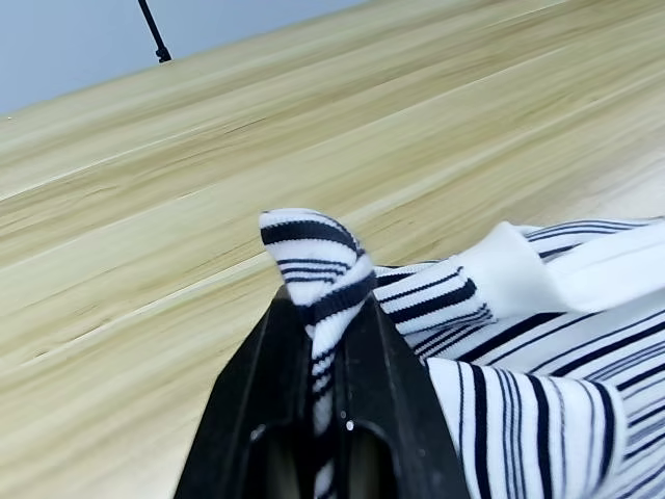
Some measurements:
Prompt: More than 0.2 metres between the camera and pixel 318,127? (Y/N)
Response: Y

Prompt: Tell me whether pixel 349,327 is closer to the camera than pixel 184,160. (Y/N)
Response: Y

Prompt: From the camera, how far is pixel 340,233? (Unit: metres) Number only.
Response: 0.072

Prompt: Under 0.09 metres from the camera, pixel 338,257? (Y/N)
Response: Y

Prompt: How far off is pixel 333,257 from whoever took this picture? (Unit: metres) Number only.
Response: 0.068

